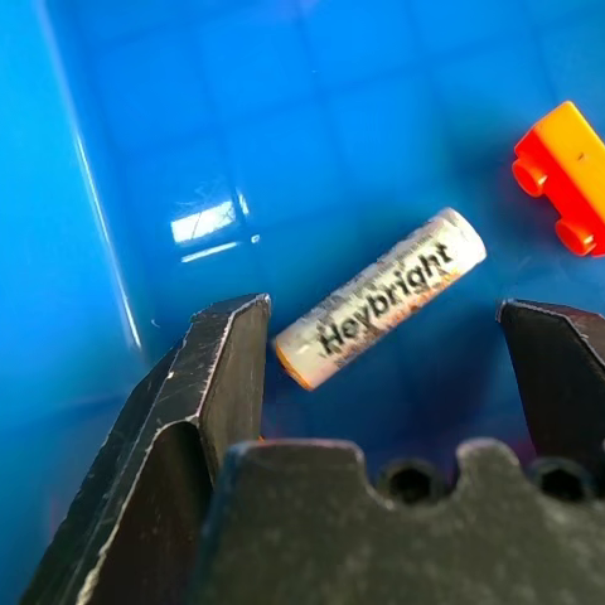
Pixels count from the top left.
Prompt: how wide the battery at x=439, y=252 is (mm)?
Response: 12 millimetres

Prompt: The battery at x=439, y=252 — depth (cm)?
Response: 9.8 centimetres

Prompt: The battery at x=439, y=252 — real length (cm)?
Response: 4.6 centimetres

